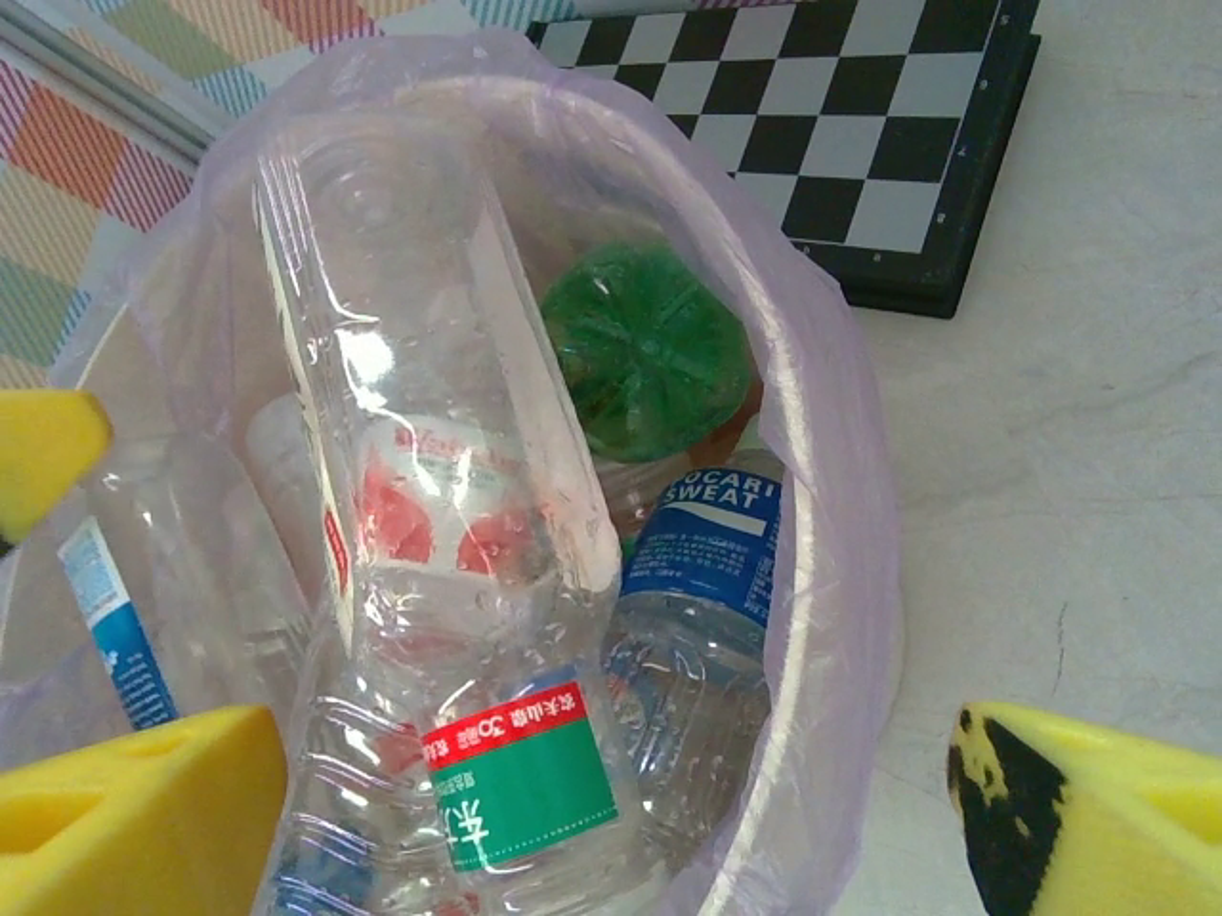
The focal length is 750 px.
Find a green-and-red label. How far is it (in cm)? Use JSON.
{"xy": [520, 777], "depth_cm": 14.3}
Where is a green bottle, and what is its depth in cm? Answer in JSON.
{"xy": [655, 357], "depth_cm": 19.8}
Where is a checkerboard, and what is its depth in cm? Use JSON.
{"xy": [860, 113], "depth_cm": 42.9}
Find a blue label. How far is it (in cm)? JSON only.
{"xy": [707, 544], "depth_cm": 21.5}
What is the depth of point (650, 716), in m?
0.193
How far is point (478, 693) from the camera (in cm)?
14.8
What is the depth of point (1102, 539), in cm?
35.7
